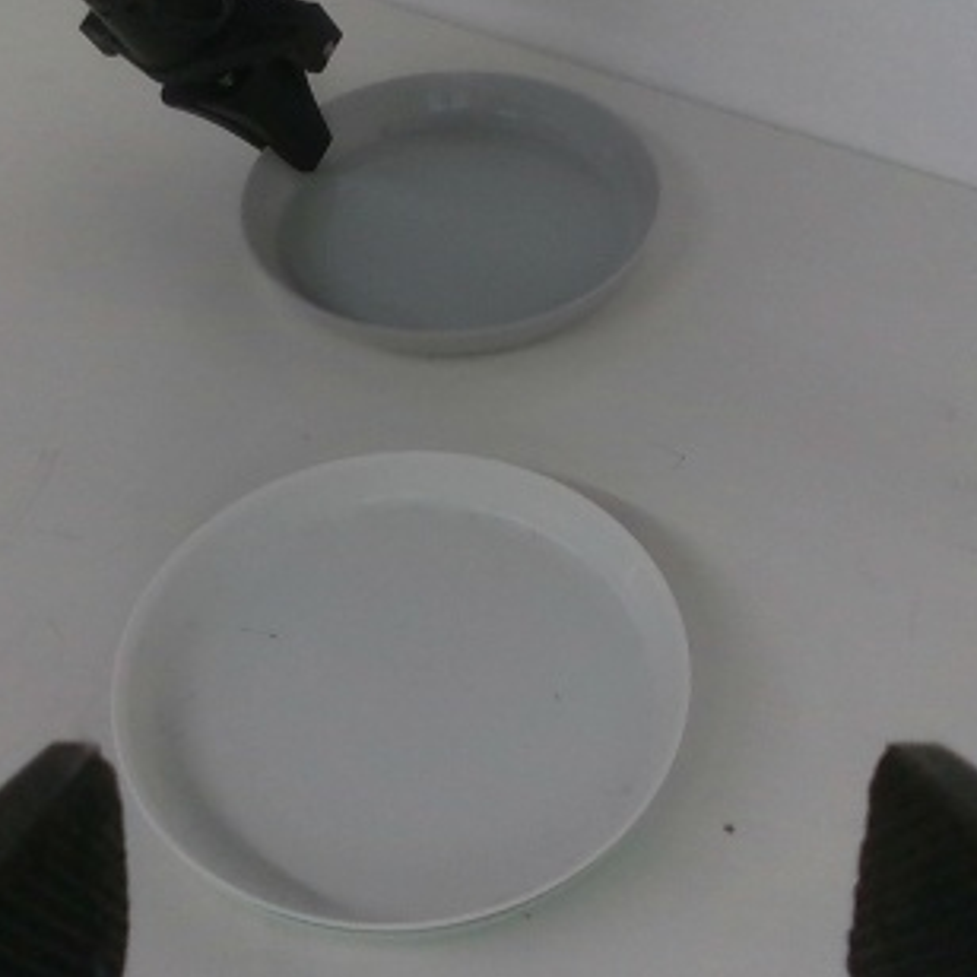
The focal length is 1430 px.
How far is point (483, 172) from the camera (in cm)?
65.9
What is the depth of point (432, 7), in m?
0.770
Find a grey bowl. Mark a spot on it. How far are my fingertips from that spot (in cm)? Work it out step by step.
Where the fingertips would meet: pixel (486, 851), depth ≈ 11.9 cm
Grey bowl: pixel (452, 245), depth ≈ 62.7 cm
Ahead = object depth - fingertip depth = 62.7 - 11.9 = 50.8 cm
Right of the fingertips ≈ 1.6 cm
Down from the fingertips ≈ -12.8 cm
Distance = √(ahead² + right² + down²) = √(50.8² + 1.6² + (-12.8)²) = 52.4 cm
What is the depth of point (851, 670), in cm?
47.0
